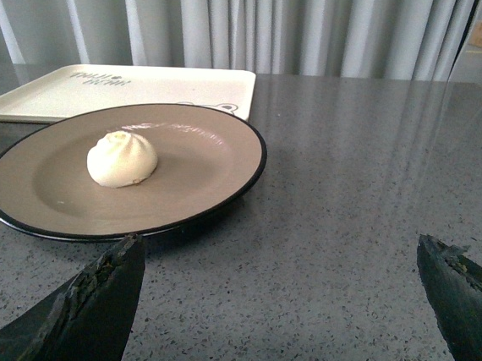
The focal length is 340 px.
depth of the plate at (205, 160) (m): 0.321
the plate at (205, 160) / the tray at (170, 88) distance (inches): 13.0
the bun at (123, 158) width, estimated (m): 0.057
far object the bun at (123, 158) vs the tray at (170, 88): tray
